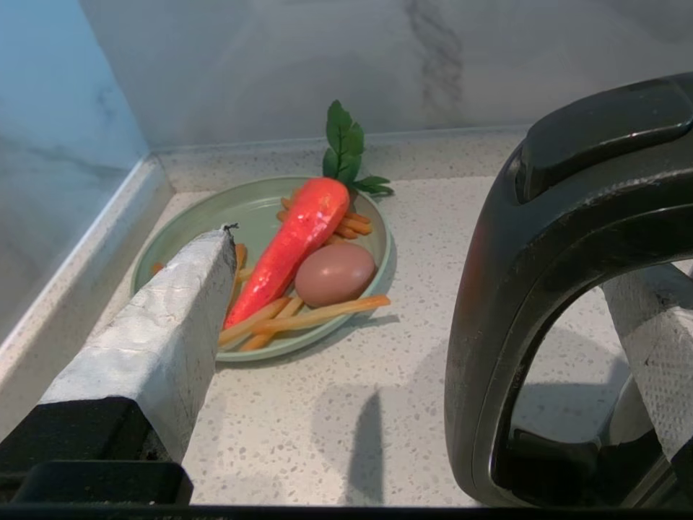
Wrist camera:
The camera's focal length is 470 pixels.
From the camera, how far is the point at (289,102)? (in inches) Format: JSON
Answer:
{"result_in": 17.0}
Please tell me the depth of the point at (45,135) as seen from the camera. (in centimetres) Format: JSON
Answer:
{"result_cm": 35.5}
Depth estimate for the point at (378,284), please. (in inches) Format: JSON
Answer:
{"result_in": 14.2}
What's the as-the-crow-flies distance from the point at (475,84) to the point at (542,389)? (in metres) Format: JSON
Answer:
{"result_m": 0.263}
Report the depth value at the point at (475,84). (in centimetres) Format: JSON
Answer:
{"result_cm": 40.2}
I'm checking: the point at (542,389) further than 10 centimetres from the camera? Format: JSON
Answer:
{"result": true}
